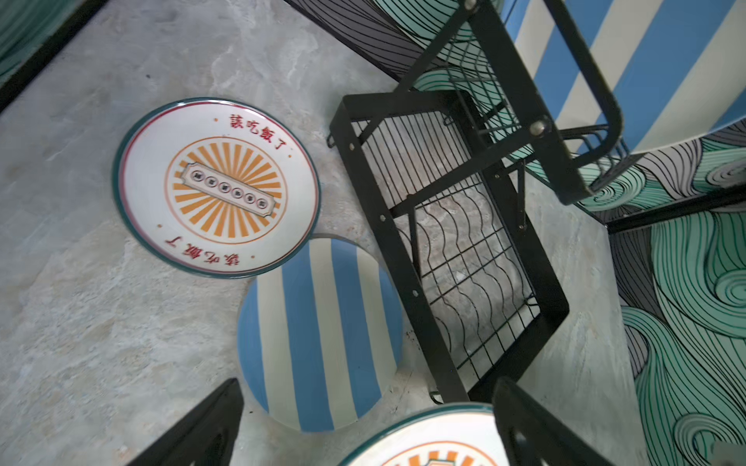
Operator: Along the gripper's forward direction, how far do the fingertips have left to the black dish rack seen at [464, 262]? (Unit: meters) Answer in a sentence.
Robot: I'd say 0.297 metres.
Operator: Work out how far left or right the black dish rack seen at [464, 262] is from the claw. (Unit: meters) Reply in plain English.
Robot: For the black dish rack seen at [464, 262]: 0.159 metres to the right.
Operator: What horizontal-and-vertical displacement aligns the gripper with the orange-sunburst plate seen at [427, 440]? (Unit: meters) Answer in a sentence.
Robot: 0.037 metres to the right and 0.085 metres down should do it.
Operator: How far are the fingers' ends from the blue-cream striped plate seen at [319, 335]? (Unit: meters) Tell me briefly.
Robot: Close to 0.229 metres.
